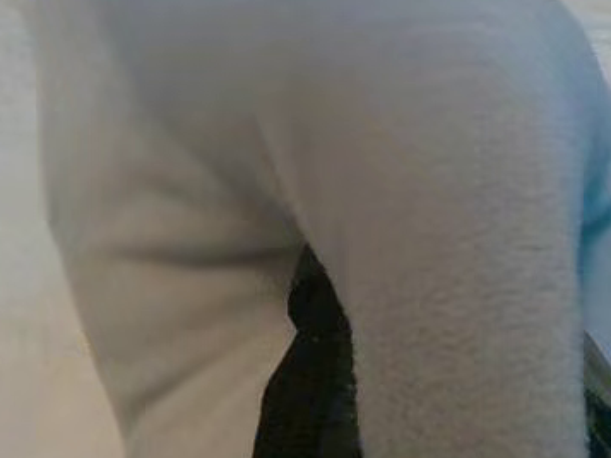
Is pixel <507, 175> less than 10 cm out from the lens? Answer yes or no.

Yes

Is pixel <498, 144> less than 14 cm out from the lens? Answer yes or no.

Yes

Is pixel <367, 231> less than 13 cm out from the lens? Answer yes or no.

Yes

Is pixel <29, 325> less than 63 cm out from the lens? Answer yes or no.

Yes

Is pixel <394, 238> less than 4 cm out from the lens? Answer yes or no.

No

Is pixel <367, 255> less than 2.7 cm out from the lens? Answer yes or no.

No

